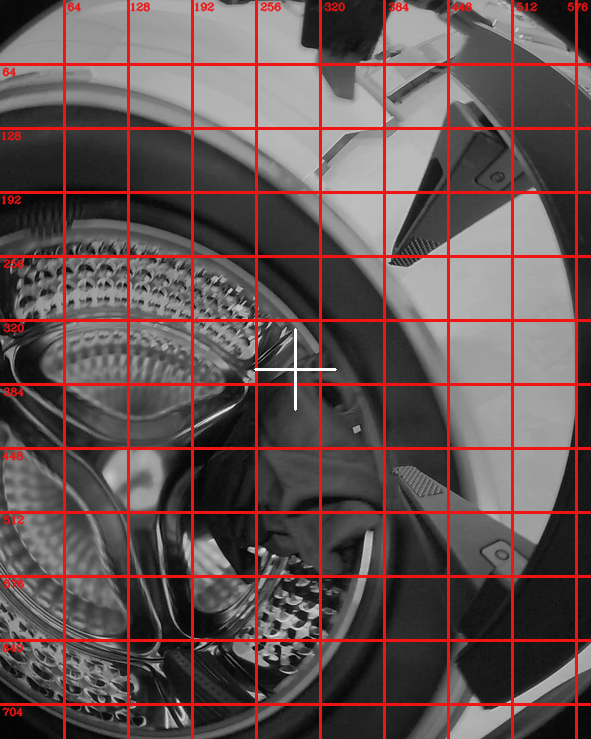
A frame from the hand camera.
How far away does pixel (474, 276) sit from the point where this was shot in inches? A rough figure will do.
Pixel (474, 276) sits about 16 inches away.

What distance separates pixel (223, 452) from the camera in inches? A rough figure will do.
I'd say 8 inches.

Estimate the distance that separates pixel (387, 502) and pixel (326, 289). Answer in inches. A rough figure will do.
Straight line: 6 inches.

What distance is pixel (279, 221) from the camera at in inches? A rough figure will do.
Somewhere near 5 inches.

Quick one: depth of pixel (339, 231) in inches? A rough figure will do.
Around 5 inches.

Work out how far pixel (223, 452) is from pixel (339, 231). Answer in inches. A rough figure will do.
It's about 9 inches.

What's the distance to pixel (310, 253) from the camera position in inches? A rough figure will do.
Roughly 5 inches.

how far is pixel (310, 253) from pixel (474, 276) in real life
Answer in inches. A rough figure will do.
They're about 20 inches apart.

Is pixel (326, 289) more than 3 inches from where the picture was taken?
yep

